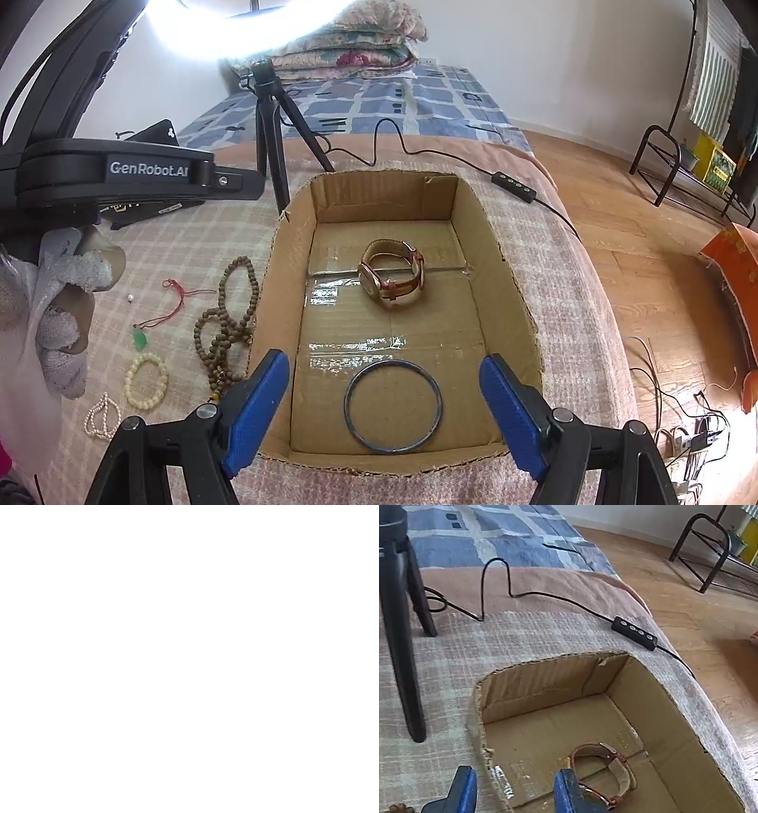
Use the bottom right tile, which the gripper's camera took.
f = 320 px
How far into the scene is the black tripod located at 388,577, counting from the camera?
183 mm
What is the depth value of point 649,761?
299 mm
What distance separates point 717,657 from the camera?
1231 mm
Looking at this photo, what's the depth of point 543,677?
270 mm
